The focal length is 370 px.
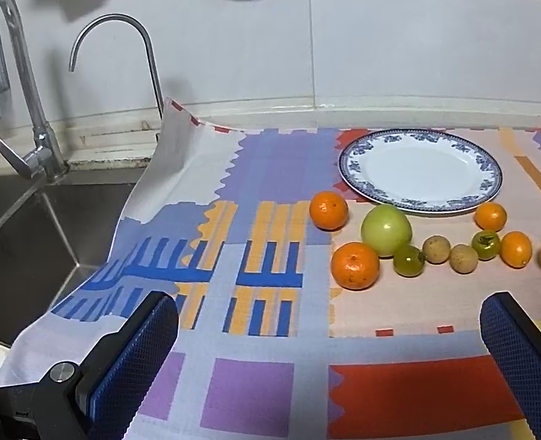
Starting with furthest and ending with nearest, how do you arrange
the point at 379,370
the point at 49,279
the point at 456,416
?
the point at 49,279 > the point at 379,370 > the point at 456,416

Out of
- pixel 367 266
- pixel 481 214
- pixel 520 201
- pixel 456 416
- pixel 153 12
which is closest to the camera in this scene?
pixel 456 416

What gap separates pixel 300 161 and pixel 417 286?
10.39 inches

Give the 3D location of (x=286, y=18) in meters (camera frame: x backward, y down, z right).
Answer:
(-0.480, -0.292, 0.016)

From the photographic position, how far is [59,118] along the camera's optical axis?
65.0 centimetres

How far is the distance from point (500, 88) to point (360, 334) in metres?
0.47

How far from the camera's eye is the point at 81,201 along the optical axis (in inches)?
23.14

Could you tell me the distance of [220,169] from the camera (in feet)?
1.69

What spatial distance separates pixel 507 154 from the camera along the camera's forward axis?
0.46 m

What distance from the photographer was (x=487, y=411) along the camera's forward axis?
0.19 meters

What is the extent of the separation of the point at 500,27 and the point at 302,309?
0.49 meters

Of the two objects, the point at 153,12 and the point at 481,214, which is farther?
the point at 153,12

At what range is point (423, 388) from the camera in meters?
0.22

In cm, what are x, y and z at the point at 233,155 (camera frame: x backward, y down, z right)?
(-54.4, -9.5, -5.7)

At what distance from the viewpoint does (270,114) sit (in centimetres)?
56.3

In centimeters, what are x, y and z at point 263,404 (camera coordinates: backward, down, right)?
(-23.4, 12.8, -0.9)

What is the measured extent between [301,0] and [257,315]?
427 mm

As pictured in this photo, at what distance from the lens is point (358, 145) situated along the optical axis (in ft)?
1.63

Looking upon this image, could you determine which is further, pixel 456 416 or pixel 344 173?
pixel 344 173

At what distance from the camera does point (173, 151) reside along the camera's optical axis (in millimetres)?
520

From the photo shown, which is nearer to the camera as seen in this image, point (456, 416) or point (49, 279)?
point (456, 416)

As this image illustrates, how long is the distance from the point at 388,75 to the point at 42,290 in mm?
700

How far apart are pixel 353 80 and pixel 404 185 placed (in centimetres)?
20.3
